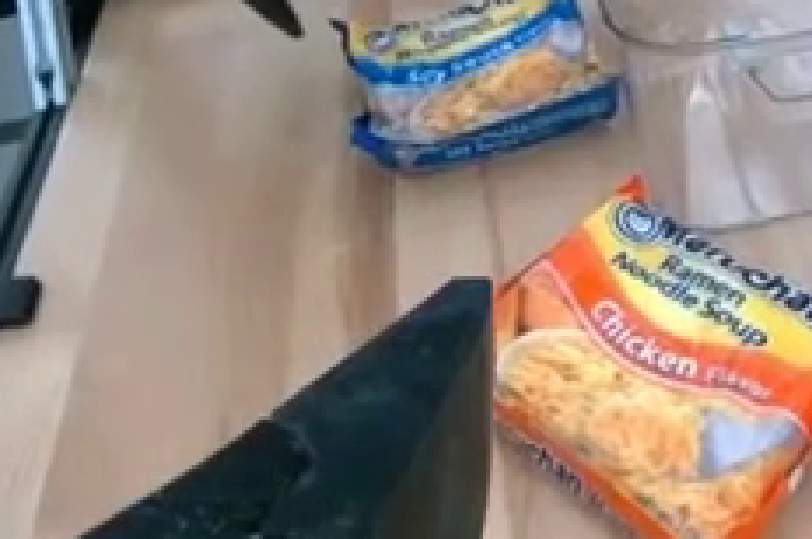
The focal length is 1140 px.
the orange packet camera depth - 0.385 metres
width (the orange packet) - 0.125 metres
